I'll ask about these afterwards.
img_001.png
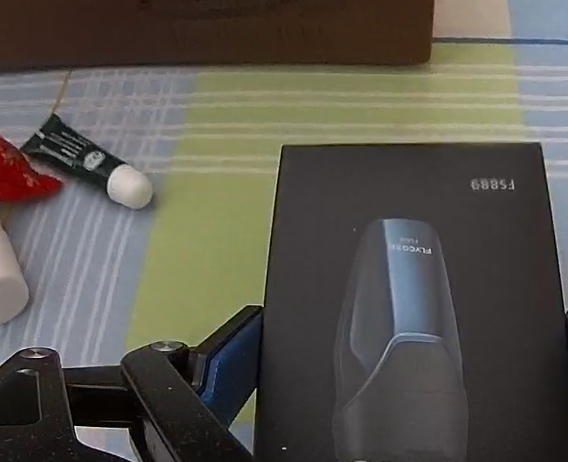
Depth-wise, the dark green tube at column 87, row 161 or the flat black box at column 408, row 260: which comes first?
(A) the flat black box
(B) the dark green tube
A
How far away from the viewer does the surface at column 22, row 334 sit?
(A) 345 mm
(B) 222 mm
B
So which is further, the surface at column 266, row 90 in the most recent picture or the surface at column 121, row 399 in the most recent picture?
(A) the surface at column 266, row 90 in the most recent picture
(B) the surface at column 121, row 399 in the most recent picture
A
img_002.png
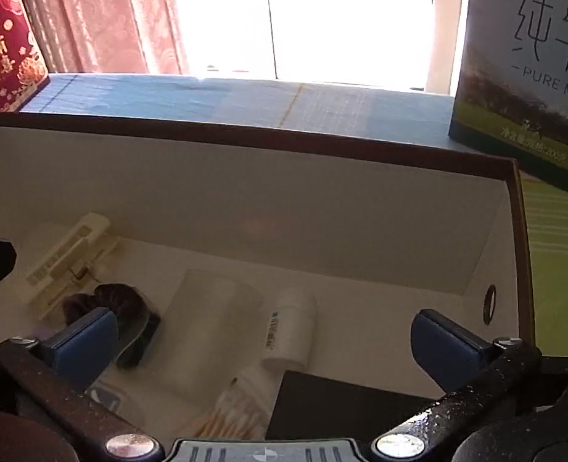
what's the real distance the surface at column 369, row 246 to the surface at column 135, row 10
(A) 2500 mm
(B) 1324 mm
B
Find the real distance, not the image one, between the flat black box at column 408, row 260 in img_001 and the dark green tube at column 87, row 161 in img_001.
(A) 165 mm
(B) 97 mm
A
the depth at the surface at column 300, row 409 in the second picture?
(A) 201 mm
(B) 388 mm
A
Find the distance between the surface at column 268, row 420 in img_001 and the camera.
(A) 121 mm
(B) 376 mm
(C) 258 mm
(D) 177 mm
A
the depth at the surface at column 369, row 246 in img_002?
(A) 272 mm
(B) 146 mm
A
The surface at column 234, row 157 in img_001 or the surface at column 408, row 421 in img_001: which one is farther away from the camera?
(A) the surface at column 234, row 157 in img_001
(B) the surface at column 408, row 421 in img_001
A
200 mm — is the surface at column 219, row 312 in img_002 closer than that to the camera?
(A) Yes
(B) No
B
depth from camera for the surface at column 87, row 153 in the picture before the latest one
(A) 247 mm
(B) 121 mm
A
